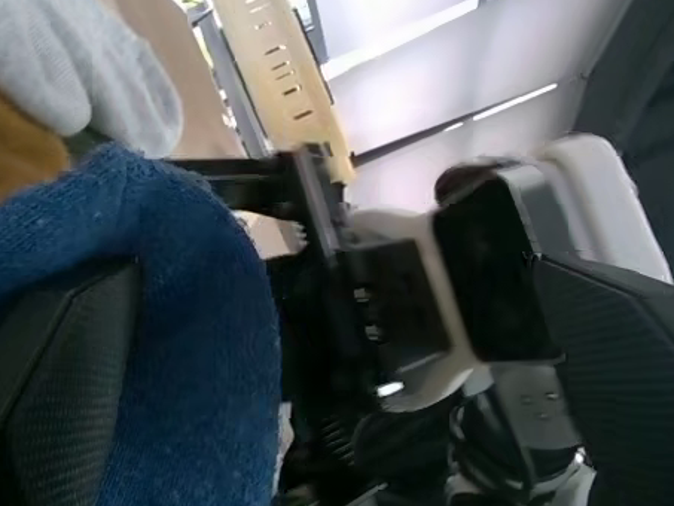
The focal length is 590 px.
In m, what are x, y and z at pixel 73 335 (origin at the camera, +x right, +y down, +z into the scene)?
(-0.032, 0.010, 0.068)

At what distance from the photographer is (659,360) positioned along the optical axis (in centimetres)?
7.0

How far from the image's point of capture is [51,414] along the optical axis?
2.47 inches

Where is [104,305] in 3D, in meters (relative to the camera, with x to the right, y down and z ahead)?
(-0.032, 0.007, 0.079)

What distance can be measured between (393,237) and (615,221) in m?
0.054

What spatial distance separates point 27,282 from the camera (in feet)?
0.242

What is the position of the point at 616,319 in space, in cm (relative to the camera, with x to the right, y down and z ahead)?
(3.6, 0.8, 7.9)

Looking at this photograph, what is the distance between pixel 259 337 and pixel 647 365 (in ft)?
0.220

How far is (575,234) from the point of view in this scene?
12.2 centimetres

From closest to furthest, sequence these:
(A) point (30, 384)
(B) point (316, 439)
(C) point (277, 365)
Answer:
(A) point (30, 384) < (C) point (277, 365) < (B) point (316, 439)

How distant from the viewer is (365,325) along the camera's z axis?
149mm

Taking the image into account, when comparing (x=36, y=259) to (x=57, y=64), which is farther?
(x=57, y=64)

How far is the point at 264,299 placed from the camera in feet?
0.382

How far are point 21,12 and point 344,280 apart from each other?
11.7 centimetres

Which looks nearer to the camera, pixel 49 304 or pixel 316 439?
pixel 49 304

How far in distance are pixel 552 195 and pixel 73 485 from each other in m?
0.101

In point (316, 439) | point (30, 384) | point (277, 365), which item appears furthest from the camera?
point (316, 439)

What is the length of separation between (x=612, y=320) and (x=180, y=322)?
0.073 m

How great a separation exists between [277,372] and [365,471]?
0.055m

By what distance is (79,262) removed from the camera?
8.6 cm

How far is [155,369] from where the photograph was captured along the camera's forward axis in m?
0.107

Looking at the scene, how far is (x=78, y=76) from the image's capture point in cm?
18.0

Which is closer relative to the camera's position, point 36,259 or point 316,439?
point 36,259
